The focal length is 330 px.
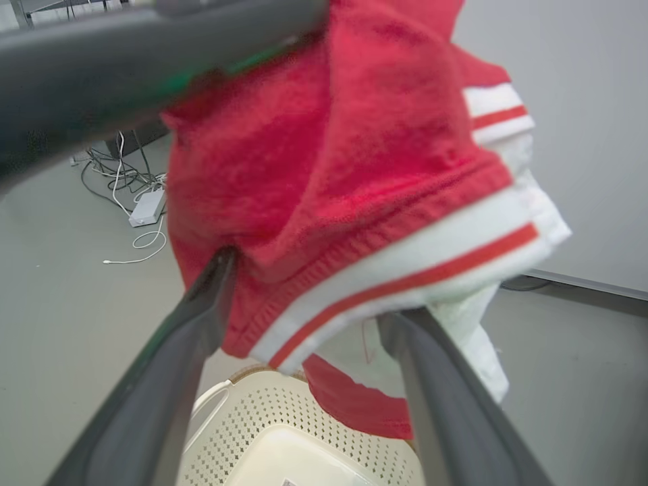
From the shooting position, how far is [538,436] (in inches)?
20.22

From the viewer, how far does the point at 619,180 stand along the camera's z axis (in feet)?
1.73

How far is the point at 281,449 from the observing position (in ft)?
1.69

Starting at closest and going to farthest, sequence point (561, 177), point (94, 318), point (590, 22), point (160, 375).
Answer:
point (160, 375) < point (590, 22) < point (561, 177) < point (94, 318)

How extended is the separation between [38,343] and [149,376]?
3.261ft

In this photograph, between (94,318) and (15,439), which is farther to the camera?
(94,318)

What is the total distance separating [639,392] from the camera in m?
0.55

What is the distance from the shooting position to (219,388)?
0.44m

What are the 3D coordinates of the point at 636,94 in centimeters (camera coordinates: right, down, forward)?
(43.7, -20.8, 45.6)

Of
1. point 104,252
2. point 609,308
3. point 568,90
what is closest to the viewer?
point 568,90

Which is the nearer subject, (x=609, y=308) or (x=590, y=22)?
(x=590, y=22)

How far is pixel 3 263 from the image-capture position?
104.3cm

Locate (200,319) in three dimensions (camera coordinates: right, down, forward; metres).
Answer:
(-0.030, 0.018, 0.077)

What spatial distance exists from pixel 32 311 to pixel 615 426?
1312 millimetres

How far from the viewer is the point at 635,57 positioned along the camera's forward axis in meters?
0.43

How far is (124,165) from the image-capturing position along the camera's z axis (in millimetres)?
1557

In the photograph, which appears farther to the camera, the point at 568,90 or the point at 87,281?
the point at 87,281

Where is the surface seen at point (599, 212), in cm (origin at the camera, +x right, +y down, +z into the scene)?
(46.9, -5.2, 56.9)

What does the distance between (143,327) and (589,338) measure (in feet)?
3.11

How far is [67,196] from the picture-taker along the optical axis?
4.621 feet

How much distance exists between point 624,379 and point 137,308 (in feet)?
3.38

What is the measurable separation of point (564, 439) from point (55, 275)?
4.283 ft

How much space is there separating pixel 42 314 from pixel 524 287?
1215 millimetres
